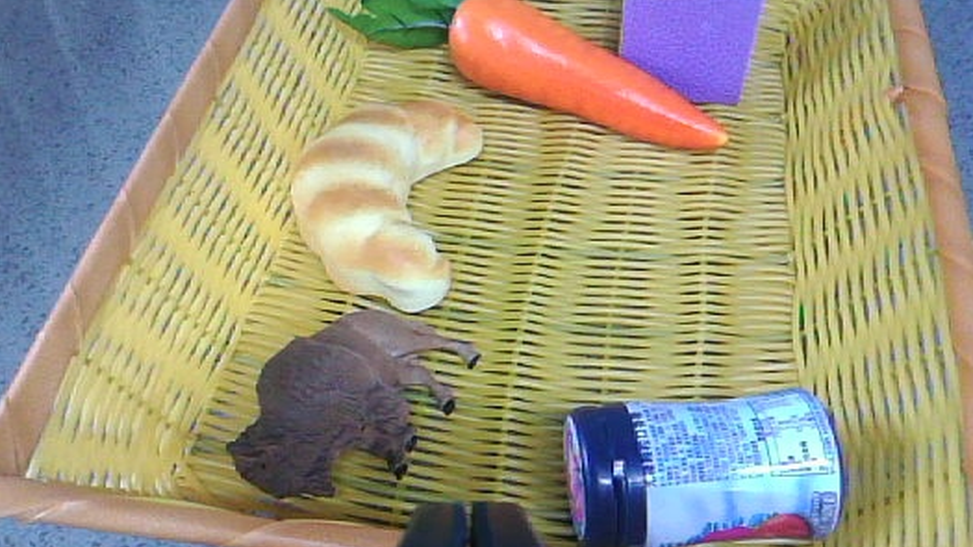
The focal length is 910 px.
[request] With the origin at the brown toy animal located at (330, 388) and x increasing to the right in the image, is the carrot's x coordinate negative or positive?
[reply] Positive.
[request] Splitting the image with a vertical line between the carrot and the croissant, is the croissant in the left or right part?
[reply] Left.
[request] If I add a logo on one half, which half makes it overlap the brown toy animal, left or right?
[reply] Left.
